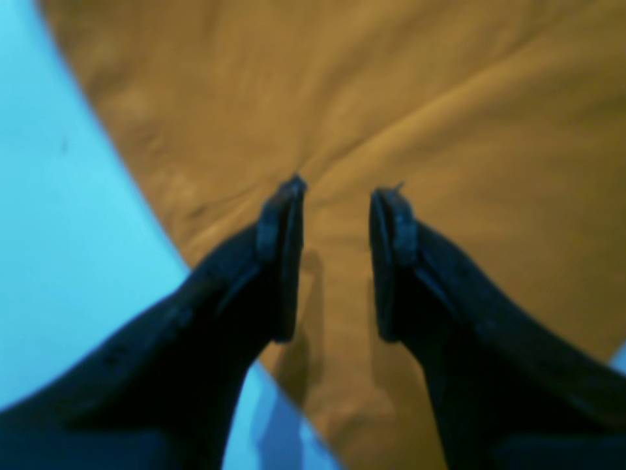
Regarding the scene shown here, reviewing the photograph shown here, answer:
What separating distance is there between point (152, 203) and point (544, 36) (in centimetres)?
22.5

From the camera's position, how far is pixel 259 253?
84 mm

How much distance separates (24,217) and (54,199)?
1.6cm

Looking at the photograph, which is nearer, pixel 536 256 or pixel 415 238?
pixel 415 238

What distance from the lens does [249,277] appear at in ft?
0.262

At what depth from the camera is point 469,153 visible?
0.607 ft

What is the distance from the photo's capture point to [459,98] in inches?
7.22

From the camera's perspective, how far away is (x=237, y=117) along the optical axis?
180 mm

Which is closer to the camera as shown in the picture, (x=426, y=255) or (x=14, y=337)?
(x=426, y=255)

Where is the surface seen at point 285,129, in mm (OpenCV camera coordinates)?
(-13, -53, 181)

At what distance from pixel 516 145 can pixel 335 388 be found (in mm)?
163

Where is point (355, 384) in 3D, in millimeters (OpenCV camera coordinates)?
(23, 78, 183)

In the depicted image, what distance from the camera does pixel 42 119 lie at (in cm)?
17.5

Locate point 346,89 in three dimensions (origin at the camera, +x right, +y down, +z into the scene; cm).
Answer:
(1.7, -7.4, 18.0)

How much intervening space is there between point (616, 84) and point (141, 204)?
0.870 ft

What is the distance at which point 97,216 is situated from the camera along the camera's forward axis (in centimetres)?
17.7

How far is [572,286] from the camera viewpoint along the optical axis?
19.1 centimetres

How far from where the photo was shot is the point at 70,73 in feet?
0.572

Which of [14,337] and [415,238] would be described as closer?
[415,238]

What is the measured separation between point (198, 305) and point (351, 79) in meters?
0.149

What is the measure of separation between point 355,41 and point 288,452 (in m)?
0.213
